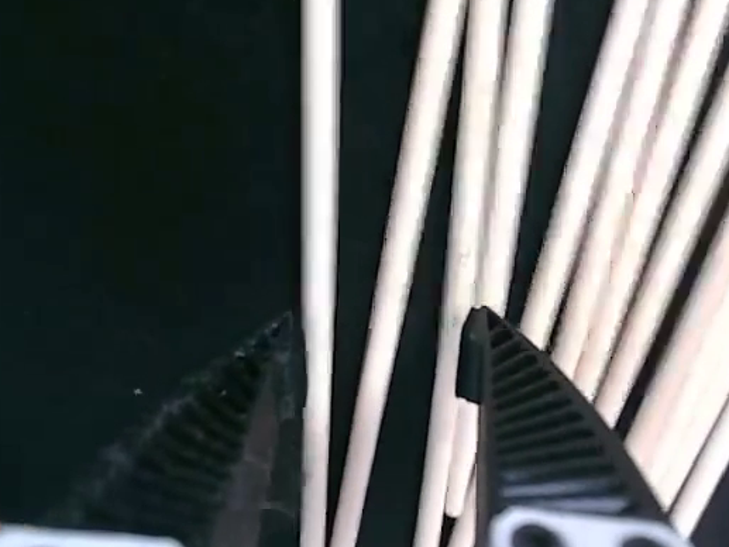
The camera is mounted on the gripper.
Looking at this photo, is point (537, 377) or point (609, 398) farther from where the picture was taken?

point (609, 398)

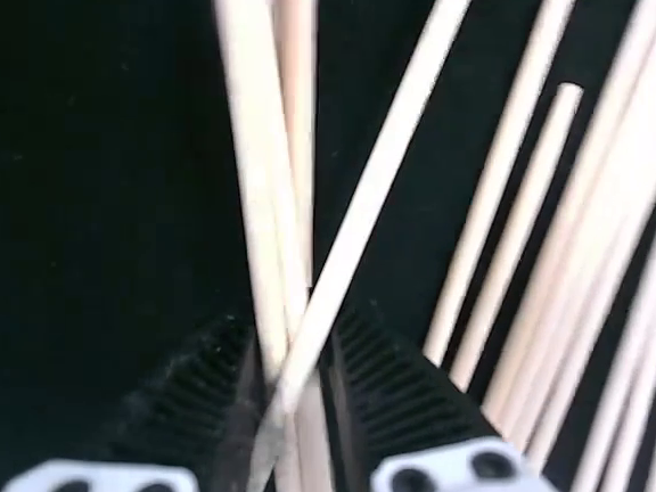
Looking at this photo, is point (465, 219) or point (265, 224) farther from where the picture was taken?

point (465, 219)

